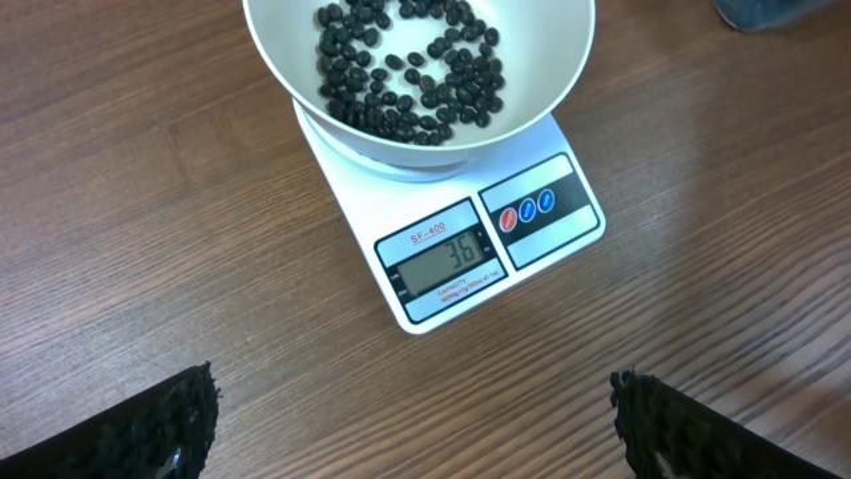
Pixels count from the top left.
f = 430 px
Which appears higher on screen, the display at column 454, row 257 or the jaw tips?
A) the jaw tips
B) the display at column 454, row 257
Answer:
B)
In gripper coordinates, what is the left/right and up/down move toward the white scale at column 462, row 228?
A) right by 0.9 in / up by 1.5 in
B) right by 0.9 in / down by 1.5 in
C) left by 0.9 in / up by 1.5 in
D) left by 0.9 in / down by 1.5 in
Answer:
B)
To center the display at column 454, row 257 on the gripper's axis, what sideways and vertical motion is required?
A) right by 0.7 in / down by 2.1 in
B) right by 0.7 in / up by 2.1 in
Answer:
A)
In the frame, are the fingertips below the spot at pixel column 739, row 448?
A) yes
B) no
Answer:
B)
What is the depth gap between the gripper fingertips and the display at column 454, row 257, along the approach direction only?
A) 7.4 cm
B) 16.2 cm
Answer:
B)
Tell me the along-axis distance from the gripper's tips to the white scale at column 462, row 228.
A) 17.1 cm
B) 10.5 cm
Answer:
A)
